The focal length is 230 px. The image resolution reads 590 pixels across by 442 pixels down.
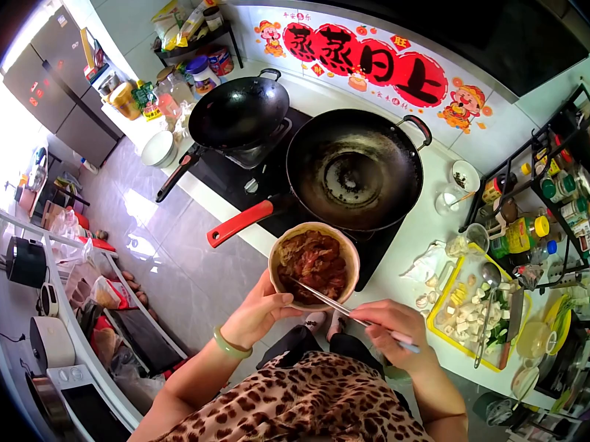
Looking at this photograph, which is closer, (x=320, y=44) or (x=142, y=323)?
(x=320, y=44)

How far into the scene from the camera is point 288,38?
60.2 centimetres

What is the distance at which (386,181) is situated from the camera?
57.3cm

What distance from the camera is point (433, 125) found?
57.3 cm

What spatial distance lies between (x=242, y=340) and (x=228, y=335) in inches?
0.91

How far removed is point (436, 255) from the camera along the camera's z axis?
538 millimetres

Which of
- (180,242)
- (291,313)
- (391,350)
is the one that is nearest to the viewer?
(391,350)

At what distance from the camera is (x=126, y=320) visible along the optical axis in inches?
36.43

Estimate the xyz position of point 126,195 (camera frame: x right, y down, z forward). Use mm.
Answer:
(-2841, -411, 3007)

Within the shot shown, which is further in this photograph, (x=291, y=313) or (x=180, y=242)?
(x=180, y=242)

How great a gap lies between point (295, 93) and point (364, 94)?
0.878 ft

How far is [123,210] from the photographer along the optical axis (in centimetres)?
174.4

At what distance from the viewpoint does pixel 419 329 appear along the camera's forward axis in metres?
0.215

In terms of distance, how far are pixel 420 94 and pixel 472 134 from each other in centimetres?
20.0

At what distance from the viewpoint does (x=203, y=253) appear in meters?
1.454

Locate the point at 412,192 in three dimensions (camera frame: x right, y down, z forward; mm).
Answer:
(279, -68, 488)

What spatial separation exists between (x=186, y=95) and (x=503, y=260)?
136.6 cm

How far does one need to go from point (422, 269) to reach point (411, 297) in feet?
0.275

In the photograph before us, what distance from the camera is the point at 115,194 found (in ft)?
5.617

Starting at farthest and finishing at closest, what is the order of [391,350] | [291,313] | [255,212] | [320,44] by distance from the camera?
[320,44], [255,212], [291,313], [391,350]

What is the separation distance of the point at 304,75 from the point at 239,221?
0.656m

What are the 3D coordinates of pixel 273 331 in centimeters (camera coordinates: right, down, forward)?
(-13.1, 65.3, 121.8)

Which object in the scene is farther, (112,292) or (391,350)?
(112,292)
